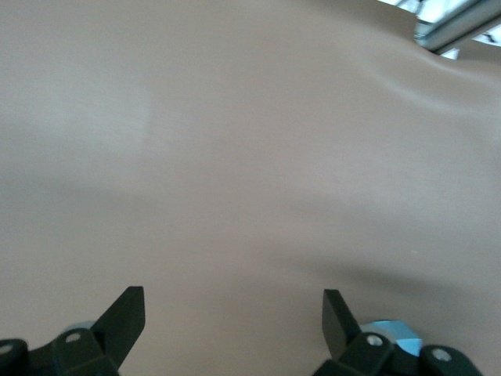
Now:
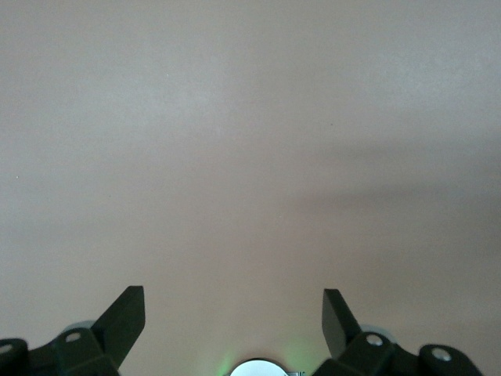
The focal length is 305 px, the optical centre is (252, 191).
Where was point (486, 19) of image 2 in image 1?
[352, 171]
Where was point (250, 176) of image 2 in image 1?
[61, 254]
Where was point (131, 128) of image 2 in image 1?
out of view
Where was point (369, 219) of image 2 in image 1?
[188, 344]
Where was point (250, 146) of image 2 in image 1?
[71, 220]
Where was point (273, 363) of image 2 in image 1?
out of view
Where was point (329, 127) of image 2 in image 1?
[169, 227]
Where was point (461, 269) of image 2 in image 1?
out of view
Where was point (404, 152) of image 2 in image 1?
[244, 279]
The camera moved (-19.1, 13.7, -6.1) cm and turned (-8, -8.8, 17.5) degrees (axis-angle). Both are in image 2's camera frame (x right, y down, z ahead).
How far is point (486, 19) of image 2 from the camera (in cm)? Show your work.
In image 1: (352, 171)
Lens distortion: small
Without the rotation = (352, 171) rotated by (8, 8.8, -17.5) degrees = (391, 86)
Parallax in x = 391 - 486 = -95 px
Pixels from centre = 391 - 252 = 139 px
Depth = (focal length · move right - pixels from centre · move ahead) / parallax = (305 · (-19.1) - 139 · (-6.1)) / (-95) = (-5825.5 - (-847.9)) / (-95) = -4977.6 / (-95) = 52.4 cm
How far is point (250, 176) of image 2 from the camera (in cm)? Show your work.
In image 1: (61, 254)
Lens distortion: small
Without the rotation = (61, 254) rotated by (8, 8.8, -17.5) degrees = (143, 250)
Parallax in x = 143 - 250 = -107 px
Pixels from centre = 143 - 252 = -109 px
Depth = (focal length · move right - pixels from centre · move ahead) / parallax = (305 · (-19.1) - (-109) · (-6.1)) / (-107) = (-5825.5 - 664.9) / (-107) = -6490.4 / (-107) = 60.7 cm
